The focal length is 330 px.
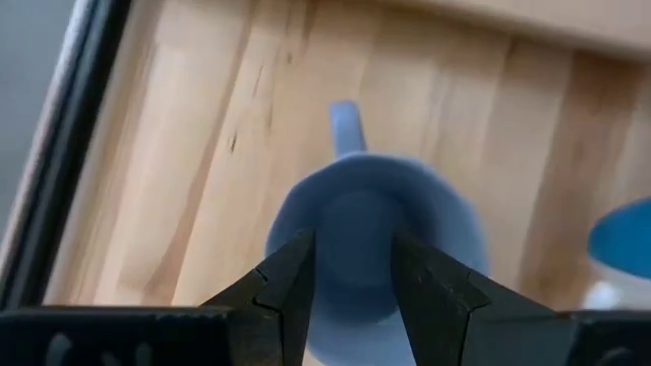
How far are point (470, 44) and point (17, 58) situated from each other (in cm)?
33.4

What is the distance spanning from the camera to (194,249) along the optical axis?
9.21 inches

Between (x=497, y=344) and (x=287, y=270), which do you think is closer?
(x=497, y=344)

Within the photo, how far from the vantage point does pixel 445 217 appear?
5.41 inches

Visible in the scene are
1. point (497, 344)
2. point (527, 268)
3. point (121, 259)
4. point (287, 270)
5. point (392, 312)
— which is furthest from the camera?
point (121, 259)

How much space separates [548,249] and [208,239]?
231 mm

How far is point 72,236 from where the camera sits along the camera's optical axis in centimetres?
24.2

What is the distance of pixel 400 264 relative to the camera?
94 mm

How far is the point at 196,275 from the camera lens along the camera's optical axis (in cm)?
23.3

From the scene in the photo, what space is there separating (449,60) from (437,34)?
2.0 centimetres

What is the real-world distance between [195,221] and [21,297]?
131 mm

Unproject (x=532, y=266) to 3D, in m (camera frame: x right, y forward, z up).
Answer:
(0.135, 0.215, -0.053)

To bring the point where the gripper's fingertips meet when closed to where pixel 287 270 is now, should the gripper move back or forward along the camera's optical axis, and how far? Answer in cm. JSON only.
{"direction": "back", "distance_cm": 3.6}

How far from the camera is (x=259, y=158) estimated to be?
0.767ft

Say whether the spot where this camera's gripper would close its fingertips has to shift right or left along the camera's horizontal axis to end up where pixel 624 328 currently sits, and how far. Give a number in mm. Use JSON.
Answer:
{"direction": "right", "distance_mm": 23}

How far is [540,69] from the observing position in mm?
221

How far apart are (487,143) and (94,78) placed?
0.284 metres

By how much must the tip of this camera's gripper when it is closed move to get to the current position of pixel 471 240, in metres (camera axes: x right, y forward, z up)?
(0.046, 0.019, -0.002)

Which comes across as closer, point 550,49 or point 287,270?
point 287,270

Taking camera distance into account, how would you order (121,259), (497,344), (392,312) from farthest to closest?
(121,259) > (392,312) > (497,344)

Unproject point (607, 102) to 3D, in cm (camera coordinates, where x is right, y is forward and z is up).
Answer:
(18.6, 21.7, 5.6)

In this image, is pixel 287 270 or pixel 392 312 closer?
pixel 287 270

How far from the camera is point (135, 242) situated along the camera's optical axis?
238 millimetres

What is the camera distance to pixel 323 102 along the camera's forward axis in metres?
0.232

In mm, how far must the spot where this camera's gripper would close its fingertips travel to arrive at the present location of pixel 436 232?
51

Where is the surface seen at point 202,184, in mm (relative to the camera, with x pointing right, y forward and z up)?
(-90, 236, 1)

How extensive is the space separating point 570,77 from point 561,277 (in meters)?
0.133
